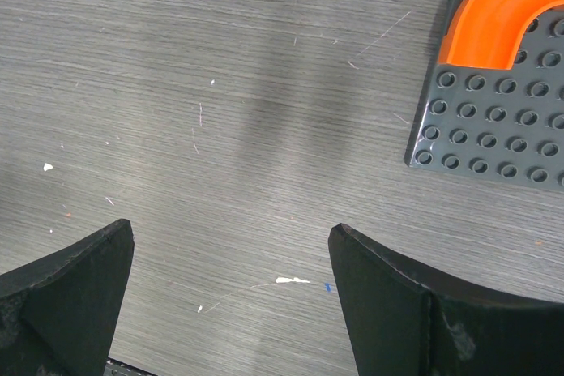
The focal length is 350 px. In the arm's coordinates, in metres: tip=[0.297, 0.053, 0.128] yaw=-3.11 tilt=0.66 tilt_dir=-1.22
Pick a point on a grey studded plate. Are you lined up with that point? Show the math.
Grey studded plate: at (500, 125)
Going straight down, the gripper lands at: (270, 174)
Gap right in the picture ~ 0.139 m
Gap up in the picture ~ 0.040 m
Picture right, in the arm's axes = (cos(yaw), sin(yaw)) = (cos(-3.11), sin(-3.11)) = (-1.000, -0.032)
Picture up, in the arm's axes = (-sin(yaw), cos(yaw)) = (0.032, -1.000)
Move = gap right * picture right + gap up * picture up = 0.139 * (-1.000, -0.032) + 0.040 * (0.032, -1.000) = (-0.138, -0.044) m
Goal = tip + move = (0.297, 0.053) + (-0.138, -0.044) = (0.159, 0.009) m
Length of the move = sqrt((-0.138)**2 + (-0.044)**2) = 0.145 m
Lined up (within 0.02 m)? 0.145 >= 0.02, so no
